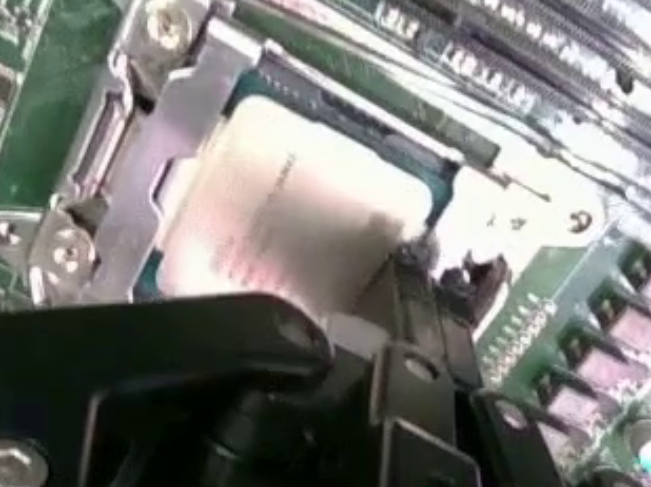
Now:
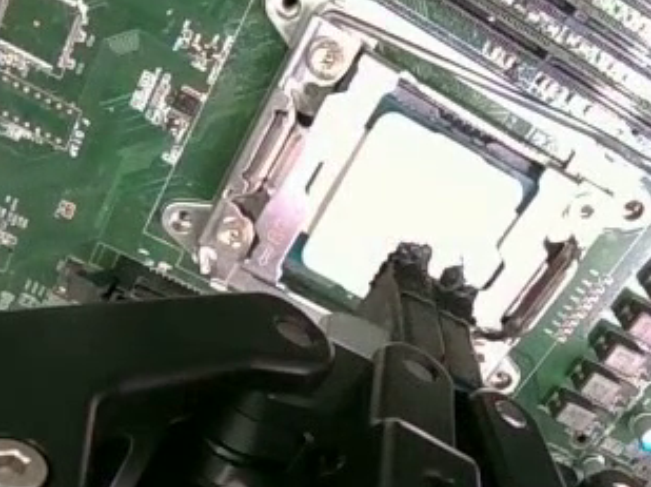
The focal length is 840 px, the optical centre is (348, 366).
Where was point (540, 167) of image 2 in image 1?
[454, 166]
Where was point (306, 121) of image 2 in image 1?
[147, 106]
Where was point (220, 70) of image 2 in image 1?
[37, 42]
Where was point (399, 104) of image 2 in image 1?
[266, 84]
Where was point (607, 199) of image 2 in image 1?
[544, 206]
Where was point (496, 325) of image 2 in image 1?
hidden
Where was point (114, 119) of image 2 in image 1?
out of view
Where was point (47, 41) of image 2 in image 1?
out of view
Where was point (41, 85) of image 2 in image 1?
out of view
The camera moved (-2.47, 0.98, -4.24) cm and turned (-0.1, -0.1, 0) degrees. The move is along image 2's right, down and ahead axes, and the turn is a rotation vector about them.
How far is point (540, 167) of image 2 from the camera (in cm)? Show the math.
Match in image 1: (454, 166)
Lens distortion: small
With the camera's turn undone = (454, 166) rotated by (0.1, 0.1, 0) degrees = (456, 164)
Parallax in x = 456 - 540 = -84 px
Pixels from centre = 456 - 348 = 108 px
Depth = (focal length * move right - pixels from centre * move ahead) / parallax = (840 * (-2.47) - 108 * (-4.24)) / (-84) = (-2074.8 - (-457.92)) / (-84) = -1616.88 / (-84) = 19.2 cm
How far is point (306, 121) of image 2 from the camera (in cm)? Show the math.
Match in image 1: (147, 106)
Lens distortion: small
With the camera's turn undone = (147, 106) rotated by (0.1, 0.1, 0) degrees = (148, 105)
Parallax in x = 148 - 306 = -158 px
Pixels from centre = 148 - 348 = -200 px
Depth = (focal length * move right - pixels from centre * move ahead) / parallax = (840 * (-2.47) - (-200) * (-4.24)) / (-158) = (-2074.8 - 848) / (-158) = -2922.8 / (-158) = 18.5 cm
